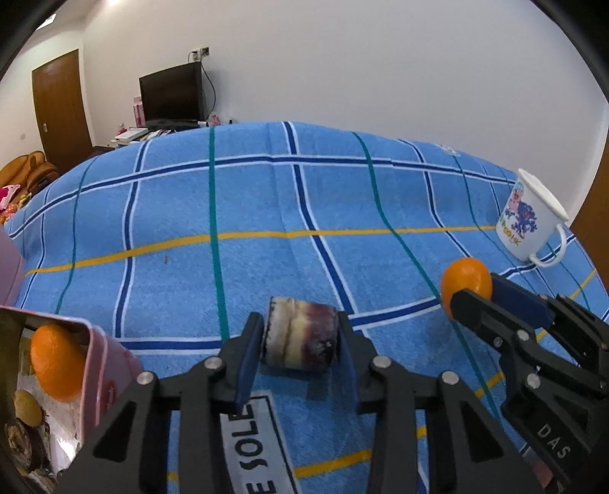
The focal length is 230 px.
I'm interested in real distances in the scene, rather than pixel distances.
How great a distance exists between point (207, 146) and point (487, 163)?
0.422 meters

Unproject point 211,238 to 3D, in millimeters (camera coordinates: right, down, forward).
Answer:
(-65, -16, 164)

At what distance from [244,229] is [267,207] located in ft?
0.099

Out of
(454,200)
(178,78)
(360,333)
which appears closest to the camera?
(360,333)

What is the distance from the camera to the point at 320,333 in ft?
0.322

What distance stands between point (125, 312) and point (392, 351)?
18.0 cm

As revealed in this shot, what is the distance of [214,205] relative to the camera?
178 millimetres

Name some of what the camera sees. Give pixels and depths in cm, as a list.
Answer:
- purple-brown fruit chunk [301, 336]: 9.6 cm
- blue checked cloth [267, 198]: 19.2 cm
- pink tin [110, 365]: 7.4 cm

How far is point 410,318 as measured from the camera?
0.470 feet

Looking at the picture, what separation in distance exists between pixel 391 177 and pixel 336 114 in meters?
1.066

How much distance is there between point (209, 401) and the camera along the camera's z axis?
0.059m

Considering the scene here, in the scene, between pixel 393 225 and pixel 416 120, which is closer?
pixel 393 225

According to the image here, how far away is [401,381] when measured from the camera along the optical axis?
6.5 centimetres

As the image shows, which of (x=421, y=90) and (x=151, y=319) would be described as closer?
(x=151, y=319)

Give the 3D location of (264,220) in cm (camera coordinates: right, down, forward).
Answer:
(-2.7, -3.2, 18.3)

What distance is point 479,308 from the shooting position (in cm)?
8.8

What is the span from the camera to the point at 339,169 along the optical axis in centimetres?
21.0

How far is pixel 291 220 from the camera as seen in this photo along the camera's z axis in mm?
189
